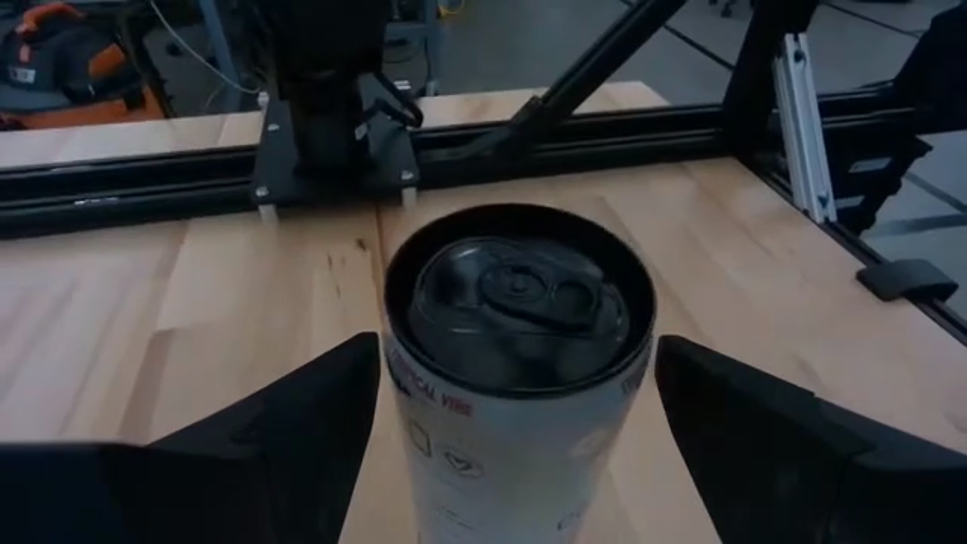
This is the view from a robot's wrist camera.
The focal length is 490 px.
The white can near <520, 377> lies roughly 3 centimetres from the fingertips.
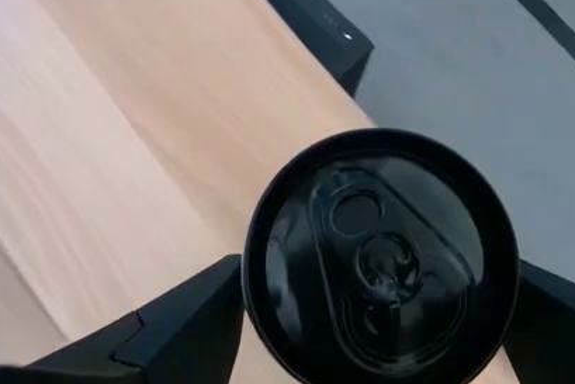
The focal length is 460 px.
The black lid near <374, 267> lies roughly 2 centimetres from the fingertips.
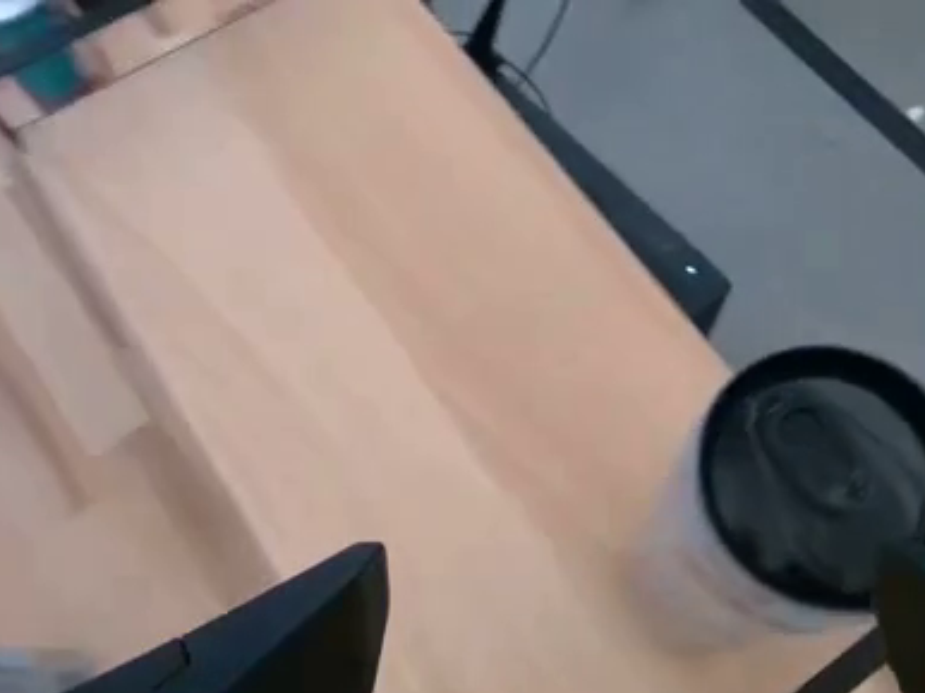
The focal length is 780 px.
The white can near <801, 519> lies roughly 6 centimetres from the fingertips.
